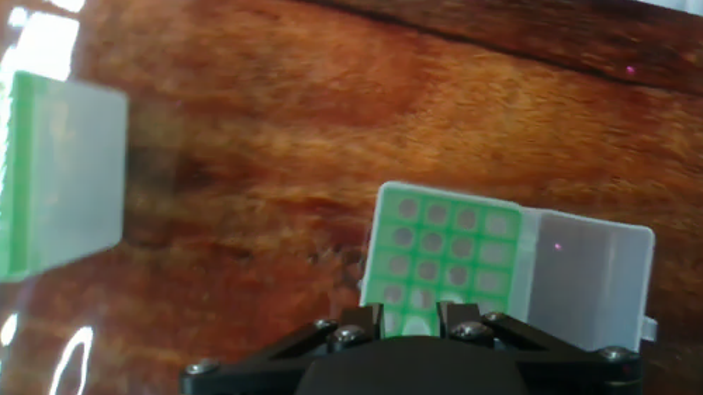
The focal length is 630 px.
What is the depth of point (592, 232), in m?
0.494
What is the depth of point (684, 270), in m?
0.509
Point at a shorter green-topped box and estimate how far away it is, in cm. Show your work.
Location: (47, 124)
Opposite edges: (47, 79), (47, 269)
Span in pixels = 269 − 79 = 190 px
True span ≈ 11.7 cm
Depth = focal length × true span ÷ span in pixels = 630 × 11.7 ÷ 190 = 38.8 cm
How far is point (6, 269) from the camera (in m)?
0.360
